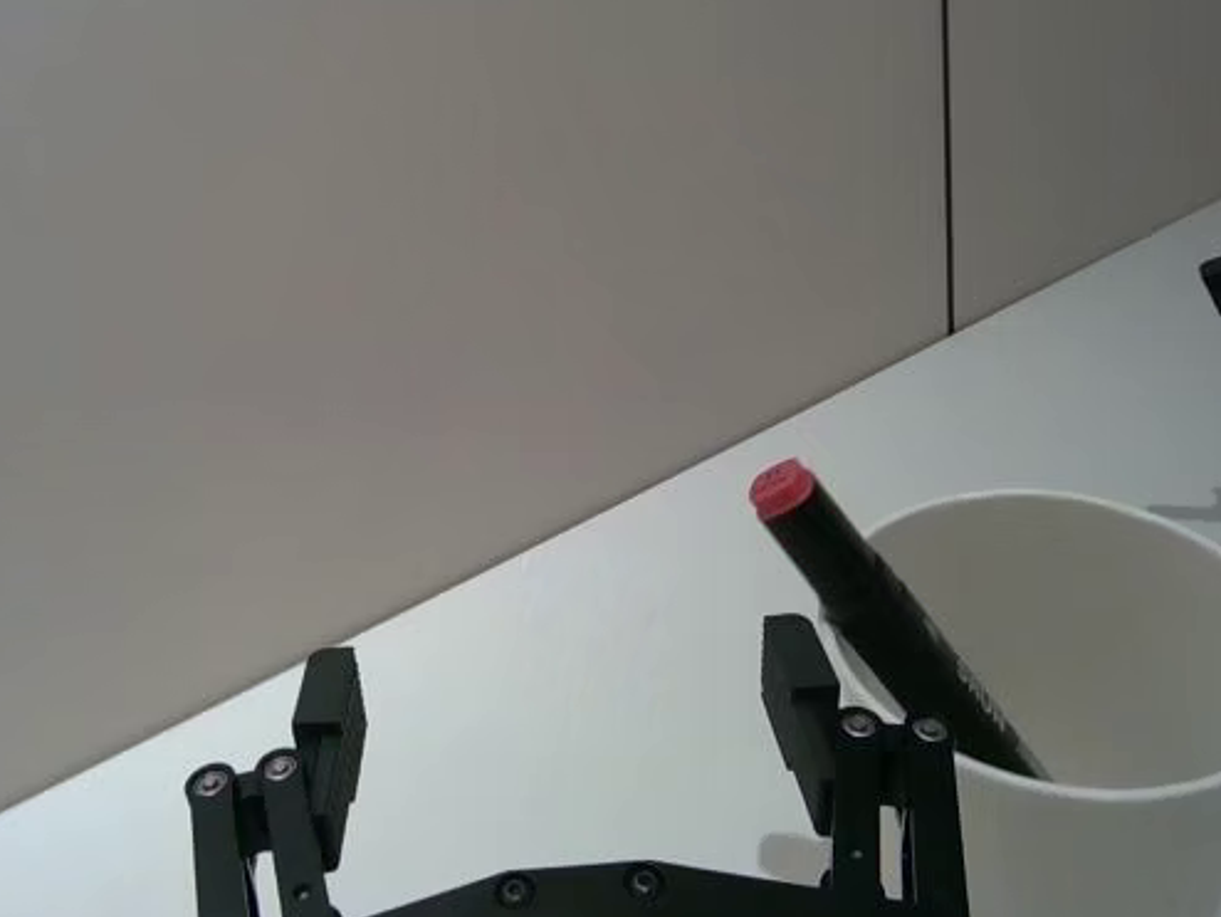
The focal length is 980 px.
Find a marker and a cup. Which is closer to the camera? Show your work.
Marker: pixel (868, 601), depth ~ 19.6 cm
Cup: pixel (1130, 646), depth ~ 22.5 cm
Depths: 19.6 < 22.5
Closer to the camera: marker
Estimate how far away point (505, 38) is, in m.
0.350
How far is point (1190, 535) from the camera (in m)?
0.210
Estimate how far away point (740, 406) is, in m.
0.463
